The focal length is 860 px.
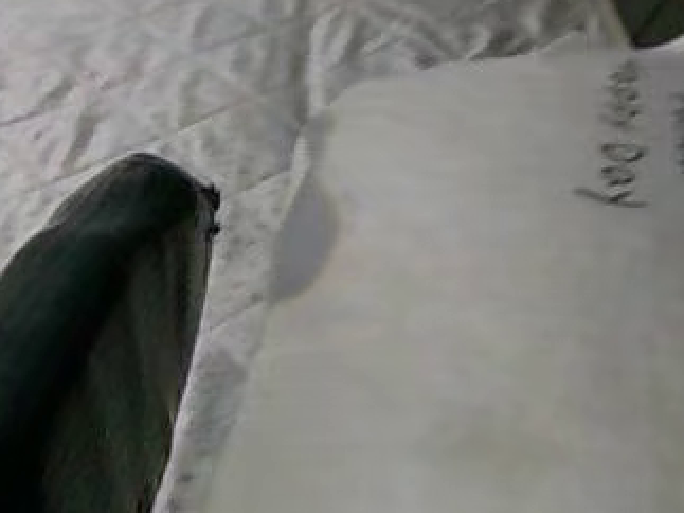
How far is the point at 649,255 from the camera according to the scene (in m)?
0.380

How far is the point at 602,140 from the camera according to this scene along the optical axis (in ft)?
1.467

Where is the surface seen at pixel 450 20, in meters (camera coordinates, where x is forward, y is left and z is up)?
(0.877, -0.112, 0.245)

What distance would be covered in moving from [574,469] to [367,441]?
81 mm

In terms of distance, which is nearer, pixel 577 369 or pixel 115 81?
pixel 577 369

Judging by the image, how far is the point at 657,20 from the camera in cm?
75.5

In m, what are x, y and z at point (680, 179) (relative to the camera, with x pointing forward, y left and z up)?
(0.423, -0.171, 0.038)

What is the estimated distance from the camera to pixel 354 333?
0.393m

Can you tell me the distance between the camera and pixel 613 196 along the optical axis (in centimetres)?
41.1

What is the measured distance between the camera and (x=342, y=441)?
0.354m

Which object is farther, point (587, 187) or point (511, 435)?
point (587, 187)

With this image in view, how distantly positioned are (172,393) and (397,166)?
388 millimetres

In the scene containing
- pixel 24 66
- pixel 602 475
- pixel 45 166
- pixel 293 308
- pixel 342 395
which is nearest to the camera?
pixel 602 475

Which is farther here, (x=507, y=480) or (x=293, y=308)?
(x=293, y=308)

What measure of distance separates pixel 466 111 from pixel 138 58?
0.429m

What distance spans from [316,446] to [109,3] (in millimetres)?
677

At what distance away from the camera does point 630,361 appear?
1.115 feet

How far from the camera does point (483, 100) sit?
0.515 metres

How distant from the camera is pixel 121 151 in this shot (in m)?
0.722

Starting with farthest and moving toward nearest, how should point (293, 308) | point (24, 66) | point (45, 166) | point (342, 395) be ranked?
point (24, 66), point (45, 166), point (293, 308), point (342, 395)

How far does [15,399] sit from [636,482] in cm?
28.1

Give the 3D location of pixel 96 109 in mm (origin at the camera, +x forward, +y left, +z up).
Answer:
(764, 212, 129)

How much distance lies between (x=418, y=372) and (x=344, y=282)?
7.5cm
